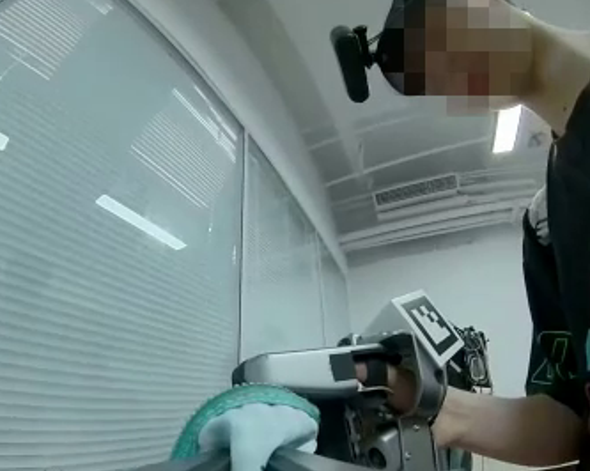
The point at 326,206 has a depth from the camera of 3030mm.
Comparing how far the point at 153,172 and the point at 45,117 are from the camera, the nearer is the point at 45,117.
Out of the point at 25,223 and the point at 247,264, closest to the camera is the point at 25,223.
The distance between the lens and the point at 488,289 is 2743mm.
The z-distance from the camera to the point at 100,108 is 603mm.
The distance of the point at 153,172 from the point at 45,117 is about 325mm.
